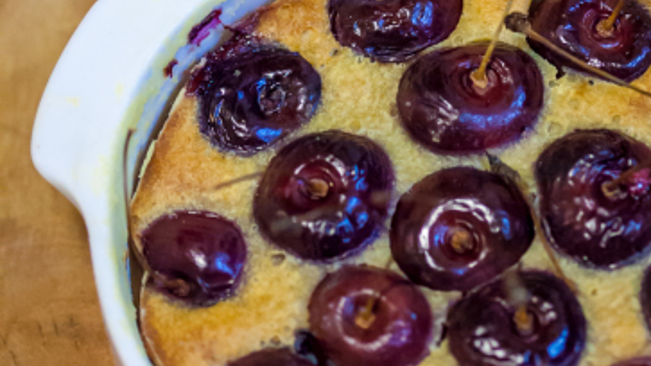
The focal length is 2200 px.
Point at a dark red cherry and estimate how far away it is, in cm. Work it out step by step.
Pixel: (470, 101)
Edge pixels: (399, 108), (542, 88)
Size in pixels = √((542 - 399)² + (108 - 88)²) = 144 px
Actual size ≈ 2.4 cm
Depth = focal length · actual size / size in pixels = 2200 · 2.4 / 144 = 36.7 cm
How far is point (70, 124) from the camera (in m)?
0.36
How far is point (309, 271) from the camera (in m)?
0.36
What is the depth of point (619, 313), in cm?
35.4
